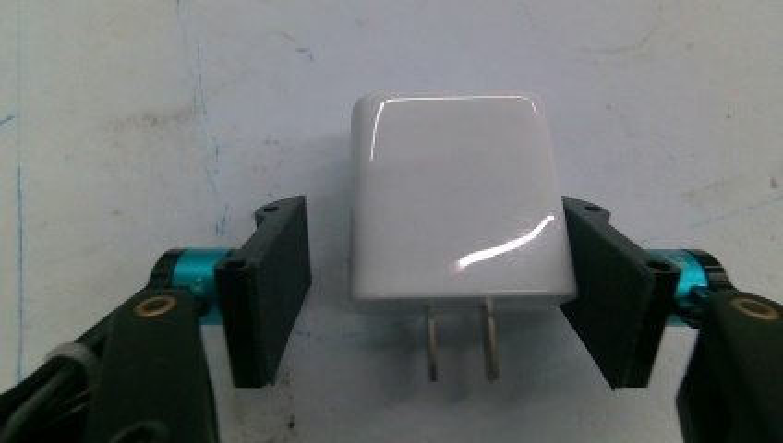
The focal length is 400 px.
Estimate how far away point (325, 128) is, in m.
0.121
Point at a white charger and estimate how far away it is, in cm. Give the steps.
Position in the image: (460, 233)
Edge pixels: (351, 237), (567, 237)
Apparent span = 567 - 351 = 216 px
True span ≈ 4.3 cm
Depth = focal length × true span / apparent span = 400 × 4.3 / 216 = 8.0 cm
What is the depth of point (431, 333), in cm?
8.0
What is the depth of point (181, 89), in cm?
12.6
